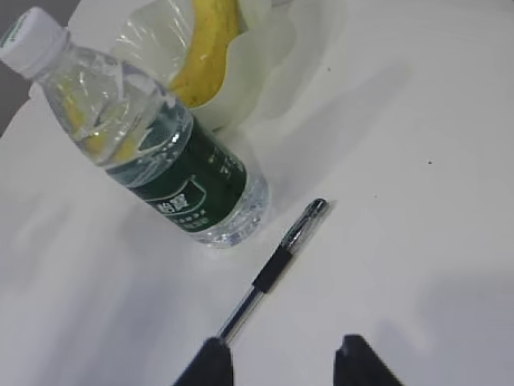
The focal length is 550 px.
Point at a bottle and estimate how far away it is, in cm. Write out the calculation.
Position in the image: (161, 147)
Opposite edges: (13, 26), (254, 231)
Size in pixels = sqrt((254 - 13)^2 + (231 - 26)^2) = 316 px
Actual size: about 17.9 cm
Depth = focal length * actual size / size in pixels = 550 * 17.9 / 316 = 31.2 cm
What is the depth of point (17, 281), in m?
0.534
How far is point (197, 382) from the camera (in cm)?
9.5
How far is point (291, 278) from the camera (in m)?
0.331
